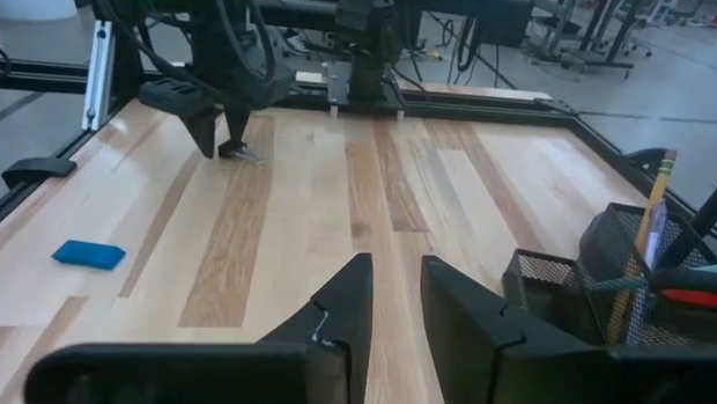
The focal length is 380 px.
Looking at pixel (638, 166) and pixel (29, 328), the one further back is pixel (638, 166).
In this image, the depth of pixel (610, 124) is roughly 298 centimeters.
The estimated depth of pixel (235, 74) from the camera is 39 centimeters.
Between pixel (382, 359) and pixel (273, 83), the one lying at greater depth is pixel (273, 83).
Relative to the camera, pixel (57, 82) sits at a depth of 56 centimeters.
